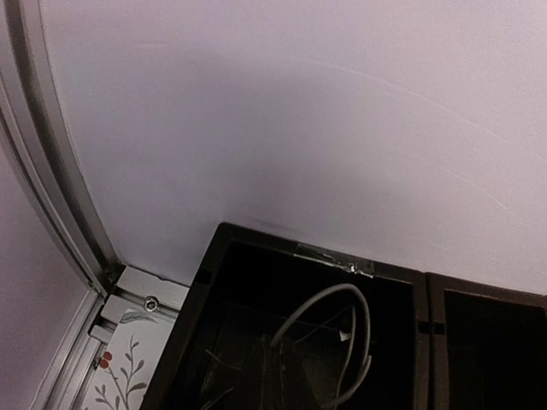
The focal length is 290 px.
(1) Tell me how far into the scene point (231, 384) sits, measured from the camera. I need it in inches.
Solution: 6.2 inches
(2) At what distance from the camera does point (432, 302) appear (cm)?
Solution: 13.3 centimetres
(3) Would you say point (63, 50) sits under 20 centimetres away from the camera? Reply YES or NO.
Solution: YES
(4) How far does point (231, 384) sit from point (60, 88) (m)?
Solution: 0.197 metres
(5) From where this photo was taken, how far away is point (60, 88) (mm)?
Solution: 116 millimetres
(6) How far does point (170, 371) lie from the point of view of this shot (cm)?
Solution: 9.8 centimetres
